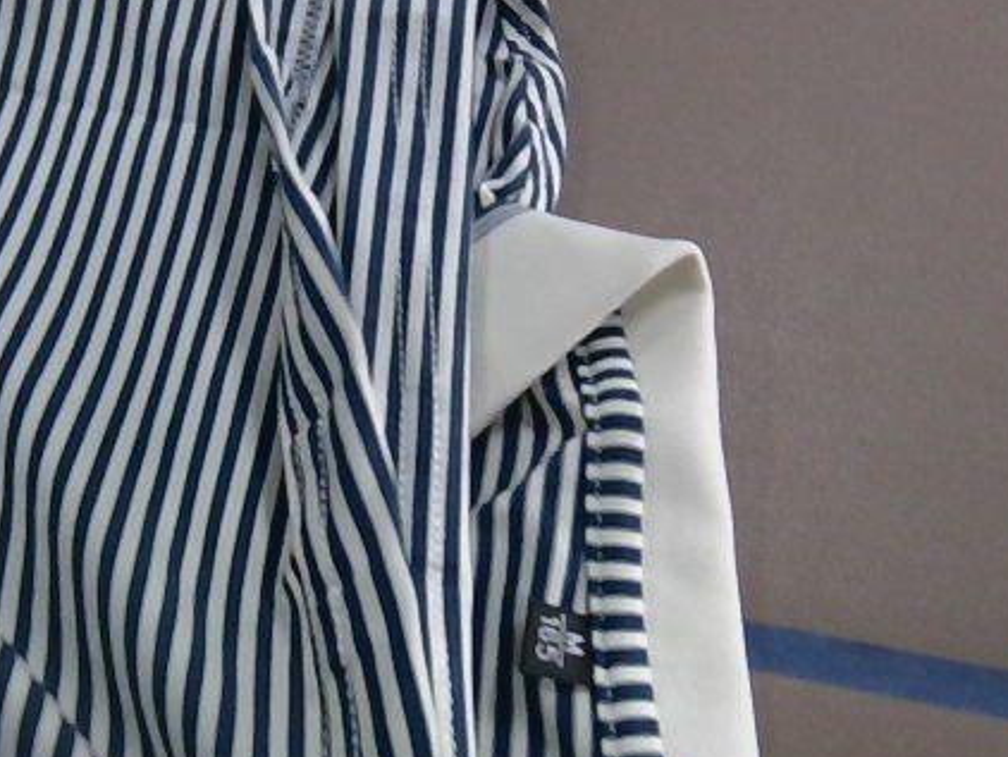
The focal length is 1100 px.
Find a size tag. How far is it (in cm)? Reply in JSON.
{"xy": [557, 636], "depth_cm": 20.2}
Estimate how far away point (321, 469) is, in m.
0.205
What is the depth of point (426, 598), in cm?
19.5
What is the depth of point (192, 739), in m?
0.189
